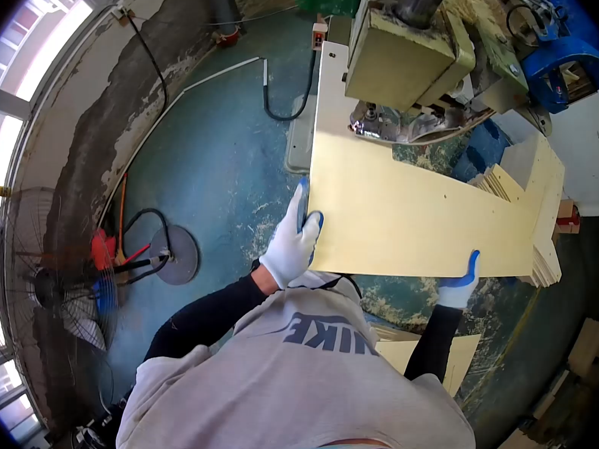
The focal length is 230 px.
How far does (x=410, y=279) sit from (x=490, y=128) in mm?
1421

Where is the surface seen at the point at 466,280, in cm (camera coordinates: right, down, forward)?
(36.4, 12.2, 40.1)

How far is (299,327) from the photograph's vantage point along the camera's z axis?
0.914 feet

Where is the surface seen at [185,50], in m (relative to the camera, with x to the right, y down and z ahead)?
(-0.863, -1.319, 1.228)

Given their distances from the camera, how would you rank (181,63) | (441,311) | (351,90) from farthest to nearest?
1. (181,63)
2. (441,311)
3. (351,90)

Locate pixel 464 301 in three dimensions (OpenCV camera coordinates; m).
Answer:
(0.356, 0.165, 0.387)

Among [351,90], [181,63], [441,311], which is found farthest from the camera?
[181,63]

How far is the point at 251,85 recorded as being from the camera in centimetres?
143.1

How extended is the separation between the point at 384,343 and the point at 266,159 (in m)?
1.301

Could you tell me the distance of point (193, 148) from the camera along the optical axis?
1423mm

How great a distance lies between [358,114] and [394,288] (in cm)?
137.4

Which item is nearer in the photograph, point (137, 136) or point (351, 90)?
point (351, 90)

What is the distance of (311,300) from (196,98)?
1.684 meters

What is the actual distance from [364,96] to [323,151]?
0.158 m

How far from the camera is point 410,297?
4.665 feet

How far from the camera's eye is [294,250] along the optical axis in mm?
330

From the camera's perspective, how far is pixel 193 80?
4.665 feet

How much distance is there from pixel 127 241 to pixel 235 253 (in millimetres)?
921

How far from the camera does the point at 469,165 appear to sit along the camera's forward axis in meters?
1.274

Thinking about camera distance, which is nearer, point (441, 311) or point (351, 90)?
point (351, 90)

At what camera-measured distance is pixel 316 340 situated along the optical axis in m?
0.263

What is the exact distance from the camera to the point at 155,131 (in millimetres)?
1406
